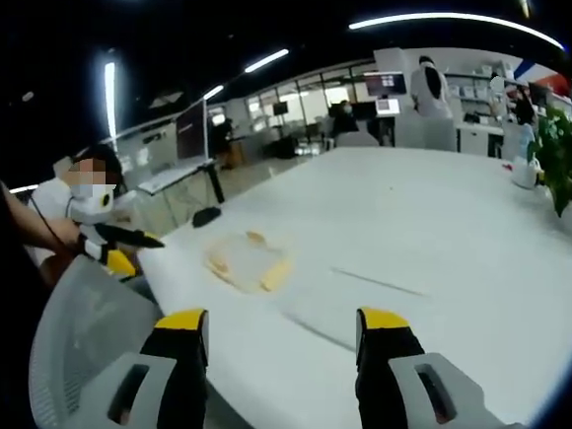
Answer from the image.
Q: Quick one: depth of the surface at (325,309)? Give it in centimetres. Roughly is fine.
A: 25 centimetres
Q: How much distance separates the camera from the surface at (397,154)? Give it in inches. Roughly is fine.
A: 35 inches
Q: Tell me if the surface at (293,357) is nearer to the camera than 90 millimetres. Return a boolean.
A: False
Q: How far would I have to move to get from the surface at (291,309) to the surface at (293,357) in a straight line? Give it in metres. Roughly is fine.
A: 0.08 metres
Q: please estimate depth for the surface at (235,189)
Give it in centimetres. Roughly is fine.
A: 355 centimetres
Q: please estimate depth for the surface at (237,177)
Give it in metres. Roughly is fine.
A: 4.38 metres
